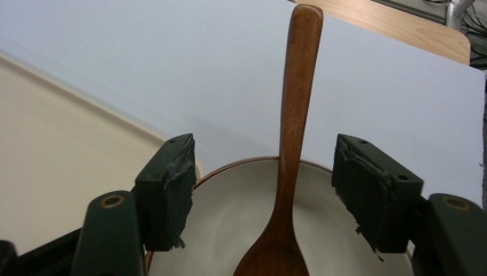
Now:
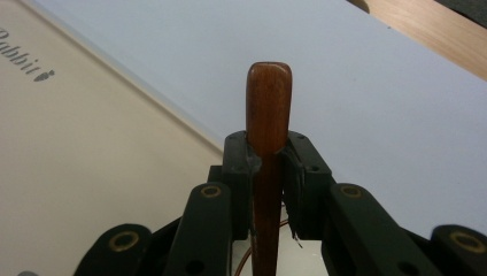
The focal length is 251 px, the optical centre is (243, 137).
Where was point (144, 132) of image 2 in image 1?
[62, 130]
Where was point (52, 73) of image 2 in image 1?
out of view
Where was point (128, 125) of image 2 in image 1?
[42, 125]
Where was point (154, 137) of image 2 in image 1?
[74, 134]
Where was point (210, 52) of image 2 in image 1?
[140, 47]
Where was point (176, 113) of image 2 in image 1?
[99, 104]
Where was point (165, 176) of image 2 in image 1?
[87, 174]
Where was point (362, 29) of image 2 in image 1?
hidden
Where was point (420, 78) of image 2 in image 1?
[355, 49]
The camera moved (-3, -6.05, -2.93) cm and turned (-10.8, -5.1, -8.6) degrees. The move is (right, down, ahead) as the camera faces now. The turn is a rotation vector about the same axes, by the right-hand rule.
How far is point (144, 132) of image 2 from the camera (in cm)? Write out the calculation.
Same point in image 1: (62, 130)
Lens distortion: small
With the camera's turn undone = (62, 130) rotated by (10.8, 5.1, 8.6) degrees = (95, 59)
Disparity in y = 59 - 132 = -73 px
Pixels from centre = 59 - 137 = -78 px
Depth = (focal length * move down - pixels from centre * move ahead) / disparity = (251 * (-6.05) - (-78) * (-2.93)) / (-73) = (-1518.55 - 228.54) / (-73) = -1747.09 / (-73) = 23.9 cm
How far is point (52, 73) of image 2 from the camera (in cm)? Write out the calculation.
Same point in image 1: out of view, so can't triangulate
Depth ~ 25.1 cm
